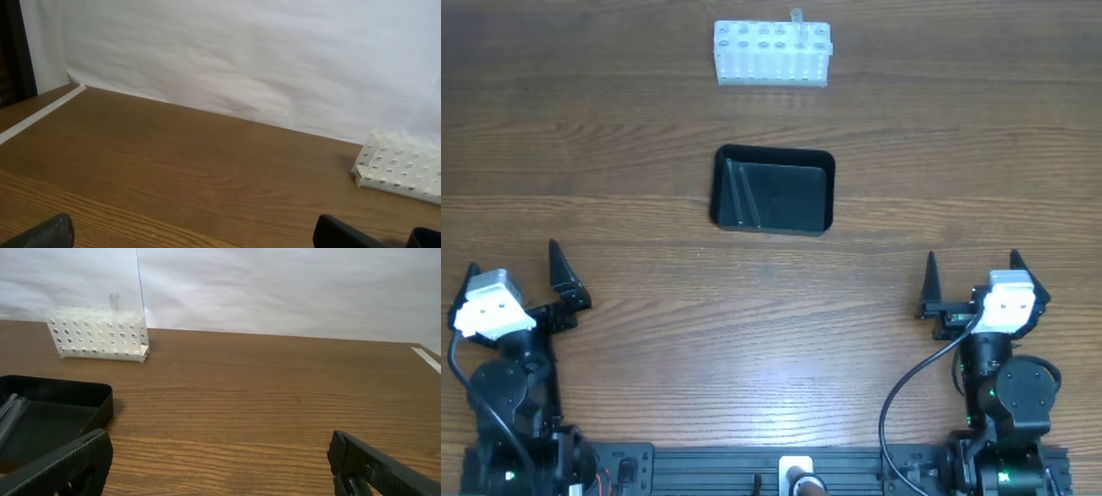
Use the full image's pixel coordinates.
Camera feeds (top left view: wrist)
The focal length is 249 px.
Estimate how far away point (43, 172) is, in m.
0.382
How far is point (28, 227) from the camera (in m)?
0.294
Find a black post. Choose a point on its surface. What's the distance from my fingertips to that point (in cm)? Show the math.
Where the fingertips would meet: pixel (192, 230), depth ≈ 9.6 cm
Black post: pixel (9, 46), depth ≈ 65.6 cm
Forward = object depth − fingertip depth = 65.6 − 9.6 = 56.0 cm
Right of the fingertips ≈ -48.8 cm
Down from the fingertips ≈ -28.2 cm
Straight-line distance = √(forward² + right² + down²) = √(56.0² + (-48.8)² + (-28.2)²) = 79.5 cm
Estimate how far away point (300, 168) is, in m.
0.470
